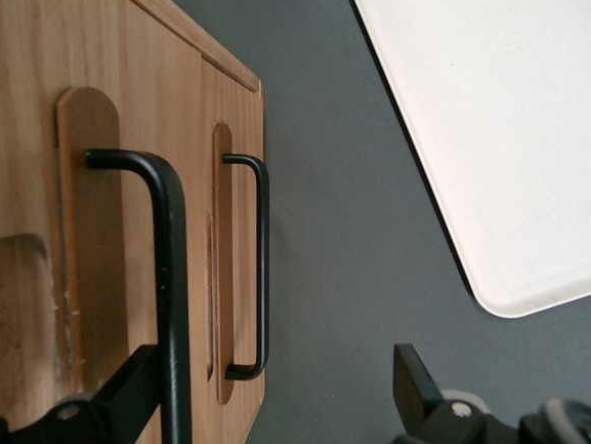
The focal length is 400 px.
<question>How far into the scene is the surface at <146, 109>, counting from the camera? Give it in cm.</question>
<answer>18.2 centimetres</answer>
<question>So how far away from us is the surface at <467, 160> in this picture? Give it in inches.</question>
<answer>14.8 inches</answer>
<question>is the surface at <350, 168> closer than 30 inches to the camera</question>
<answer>Yes</answer>
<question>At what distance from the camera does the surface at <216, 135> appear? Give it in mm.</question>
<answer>272 millimetres</answer>
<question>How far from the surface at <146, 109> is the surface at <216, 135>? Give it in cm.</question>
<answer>9.2 centimetres</answer>
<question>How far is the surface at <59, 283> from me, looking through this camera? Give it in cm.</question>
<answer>13.0 centimetres</answer>
